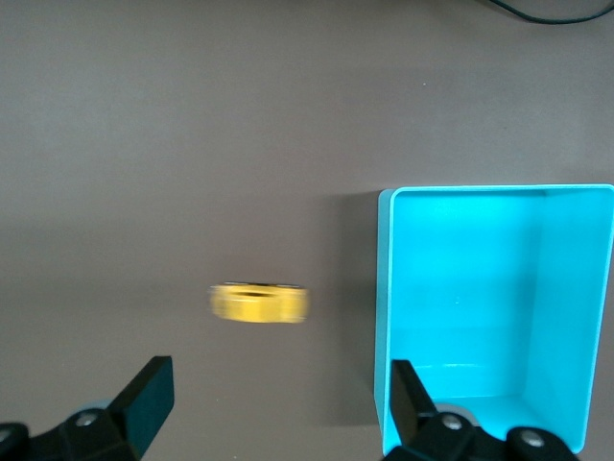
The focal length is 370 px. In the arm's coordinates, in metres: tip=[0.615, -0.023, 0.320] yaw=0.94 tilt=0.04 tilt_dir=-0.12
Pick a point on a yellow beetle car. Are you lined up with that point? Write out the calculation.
Yellow beetle car: at (278, 298)
Where the gripper would land: (293, 240)
Error right in the image ≈ -0.020 m
Error up in the image ≈ -0.068 m
Image right, in the arm's axes = (cos(yaw), sin(yaw)) = (cos(0.94), sin(0.94)) = (0.590, 0.808)
Image up, in the arm's axes = (-sin(yaw), cos(yaw)) = (-0.808, 0.590)
Move = error right × image right + error up × image up = -0.020 × (0.590, 0.808) + (-0.068) × (-0.808, 0.590) = (0.043, -0.056) m
Goal = tip + move = (0.615, -0.023) + (0.043, -0.056) = (0.658, -0.079) m
Distance to move = √(0.043² + (-0.056)²) = 0.071 m
Lined up (within 0.02 m)? 0.071 ≥ 0.02, so no
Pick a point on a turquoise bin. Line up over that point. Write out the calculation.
Turquoise bin: at (493, 271)
Where the gripper would land: (293, 240)
Error right in the image ≈ 0.269 m
Error up in the image ≈ -0.048 m
Image right, in the arm's axes = (cos(yaw), sin(yaw)) = (cos(0.94), sin(0.94)) = (0.590, 0.808)
Image up, in the arm's axes = (-sin(yaw), cos(yaw)) = (-0.808, 0.590)
Move = error right × image right + error up × image up = 0.269 × (0.590, 0.808) + (-0.048) × (-0.808, 0.590) = (0.197, 0.189) m
Goal = tip + move = (0.615, -0.023) + (0.197, 0.189) = (0.812, 0.166) m
Distance to move = √(0.197² + 0.189²) = 0.273 m
Lined up before moving (within 0.02 m)? 0.273 ≥ 0.02, so no
